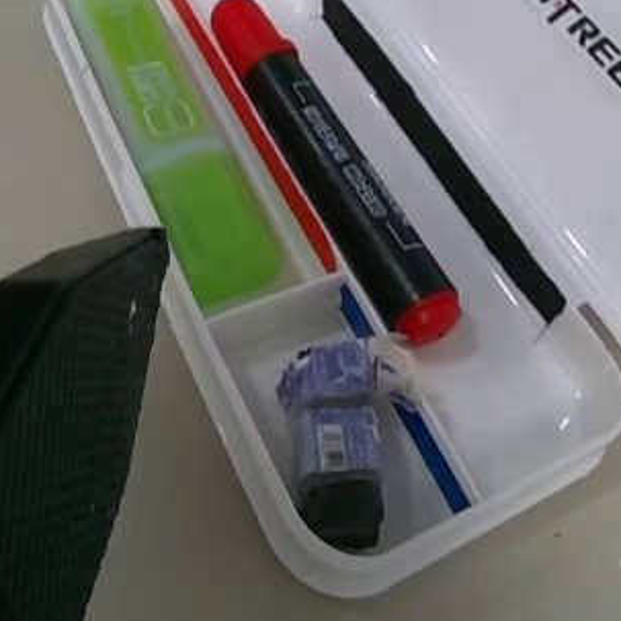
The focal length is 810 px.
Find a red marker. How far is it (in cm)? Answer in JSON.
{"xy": [333, 167], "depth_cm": 21.8}
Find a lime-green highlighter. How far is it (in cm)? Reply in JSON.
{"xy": [179, 140], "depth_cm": 21.7}
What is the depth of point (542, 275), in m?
0.22
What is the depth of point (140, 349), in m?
0.09
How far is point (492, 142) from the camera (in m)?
0.25
